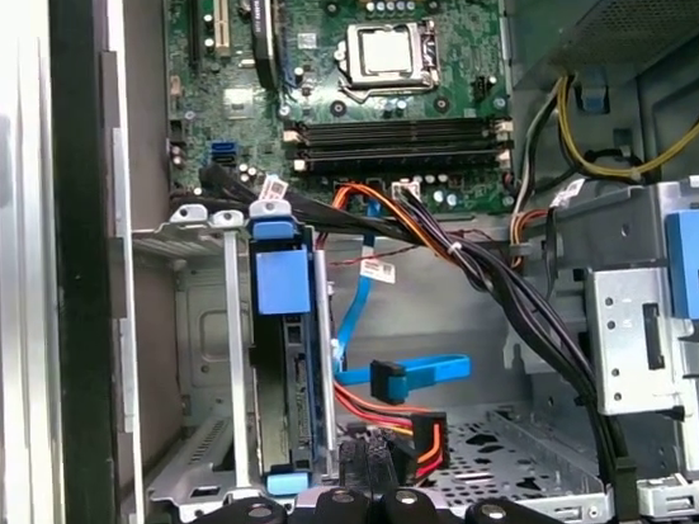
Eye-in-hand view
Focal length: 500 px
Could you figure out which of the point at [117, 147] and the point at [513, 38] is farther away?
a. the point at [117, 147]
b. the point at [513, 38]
b.
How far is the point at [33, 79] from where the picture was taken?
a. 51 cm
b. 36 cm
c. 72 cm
b.
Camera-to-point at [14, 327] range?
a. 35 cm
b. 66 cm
a.
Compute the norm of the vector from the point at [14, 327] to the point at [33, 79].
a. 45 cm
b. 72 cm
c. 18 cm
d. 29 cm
c.
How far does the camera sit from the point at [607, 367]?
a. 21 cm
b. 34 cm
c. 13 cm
a.
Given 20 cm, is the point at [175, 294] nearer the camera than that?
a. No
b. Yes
a.
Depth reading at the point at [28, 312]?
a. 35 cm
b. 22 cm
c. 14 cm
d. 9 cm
a.
